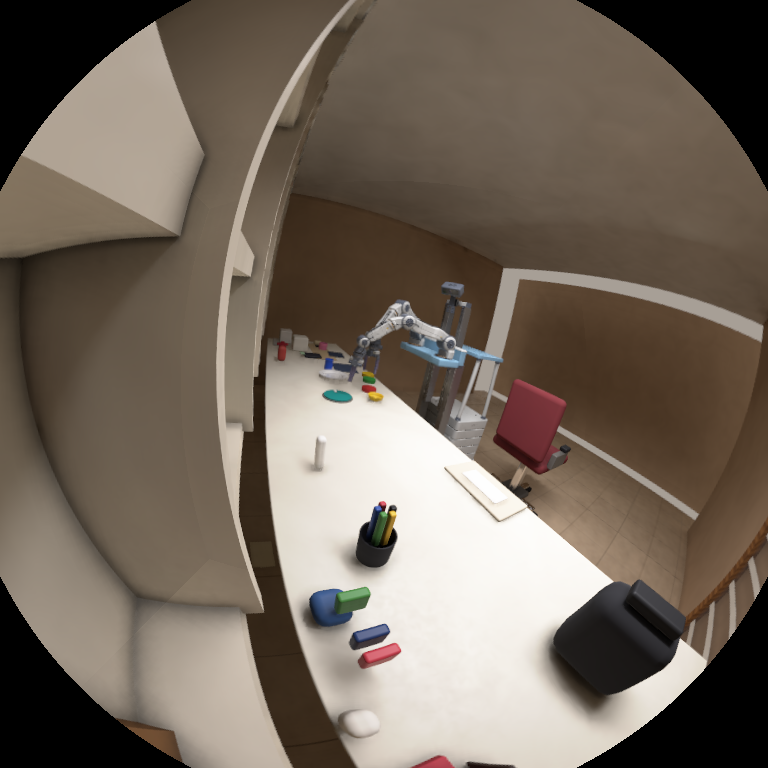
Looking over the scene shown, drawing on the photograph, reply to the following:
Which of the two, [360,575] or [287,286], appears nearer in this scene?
[360,575]

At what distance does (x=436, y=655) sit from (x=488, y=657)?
11.6 centimetres

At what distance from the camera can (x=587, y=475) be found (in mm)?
2496

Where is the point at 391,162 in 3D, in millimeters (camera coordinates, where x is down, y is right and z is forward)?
(-1977, 67, 1716)

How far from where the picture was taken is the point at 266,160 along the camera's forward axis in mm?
411

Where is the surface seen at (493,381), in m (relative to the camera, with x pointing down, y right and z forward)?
(-0.020, 0.877, 1.949)

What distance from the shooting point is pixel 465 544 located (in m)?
0.622

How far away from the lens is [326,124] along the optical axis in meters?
1.186

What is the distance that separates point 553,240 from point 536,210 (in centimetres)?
76.4

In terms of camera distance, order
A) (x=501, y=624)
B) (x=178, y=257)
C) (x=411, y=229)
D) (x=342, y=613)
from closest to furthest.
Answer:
(x=178, y=257)
(x=342, y=613)
(x=501, y=624)
(x=411, y=229)

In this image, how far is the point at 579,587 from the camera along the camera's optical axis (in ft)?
1.403

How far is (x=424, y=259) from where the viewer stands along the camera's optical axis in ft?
12.201

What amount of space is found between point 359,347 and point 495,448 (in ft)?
7.657

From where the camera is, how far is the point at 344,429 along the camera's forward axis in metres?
1.169

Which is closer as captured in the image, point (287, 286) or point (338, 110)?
point (338, 110)

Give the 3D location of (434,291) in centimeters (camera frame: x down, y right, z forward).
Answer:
(-151.1, 82.5, 399.1)

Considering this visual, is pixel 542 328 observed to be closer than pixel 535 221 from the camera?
No

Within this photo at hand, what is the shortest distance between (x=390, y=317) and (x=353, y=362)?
400 millimetres

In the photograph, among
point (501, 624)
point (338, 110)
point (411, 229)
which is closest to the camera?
point (501, 624)

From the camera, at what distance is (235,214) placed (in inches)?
3.93

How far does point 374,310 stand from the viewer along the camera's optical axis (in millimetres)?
3703

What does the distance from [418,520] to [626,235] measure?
9.652 ft

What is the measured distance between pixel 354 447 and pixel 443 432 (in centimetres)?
111.9
